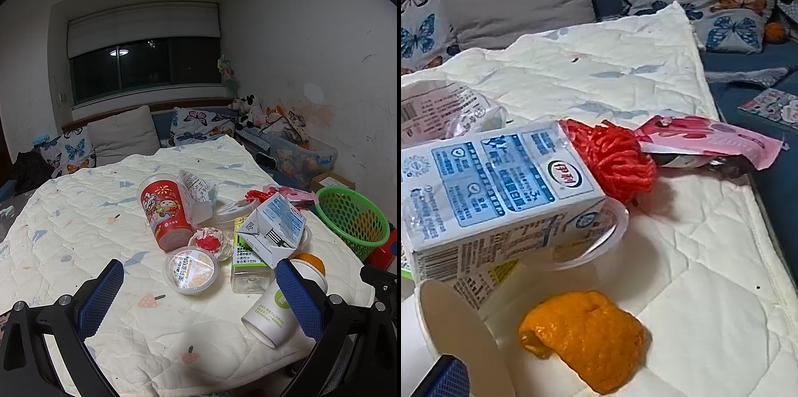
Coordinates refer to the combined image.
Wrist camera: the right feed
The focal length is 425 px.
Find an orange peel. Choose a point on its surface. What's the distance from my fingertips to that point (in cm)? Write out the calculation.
Where the fingertips would meet: at (643, 357), depth ≈ 12.9 cm
Orange peel: at (592, 340), depth ≈ 20.1 cm
Ahead = object depth - fingertip depth = 20.1 - 12.9 = 7.2 cm
Right of the fingertips ≈ -2.4 cm
Down from the fingertips ≈ 1.2 cm
Distance = sqrt(ahead^2 + right^2 + down^2) = sqrt(7.2^2 + (-2.4)^2 + 1.2^2) = 7.7 cm
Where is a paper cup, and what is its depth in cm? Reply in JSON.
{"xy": [417, 361], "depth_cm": 14.5}
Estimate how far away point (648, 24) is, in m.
0.595
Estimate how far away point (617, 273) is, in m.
0.262
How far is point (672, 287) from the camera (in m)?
0.250
